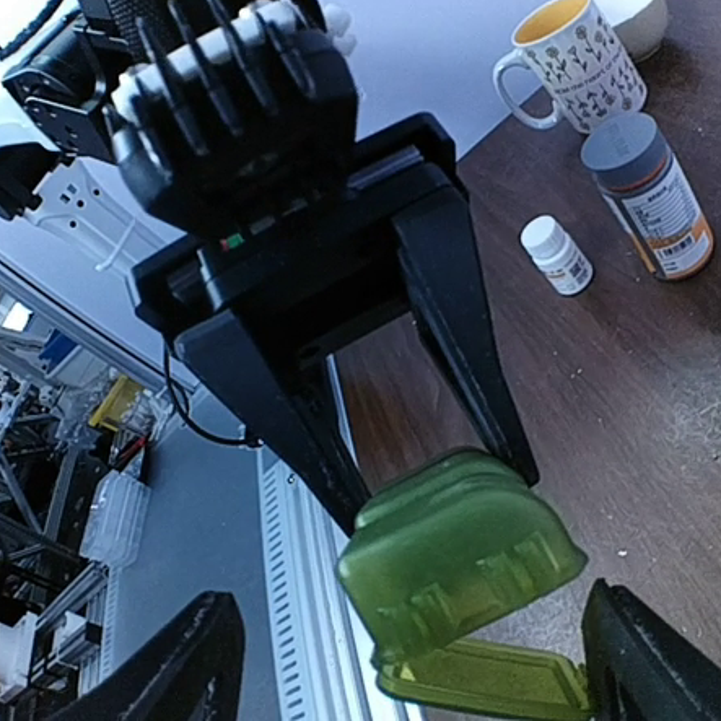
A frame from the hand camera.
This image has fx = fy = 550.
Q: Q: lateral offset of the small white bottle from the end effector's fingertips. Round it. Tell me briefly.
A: It's 10 centimeters right.
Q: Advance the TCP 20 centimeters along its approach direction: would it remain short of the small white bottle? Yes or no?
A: yes
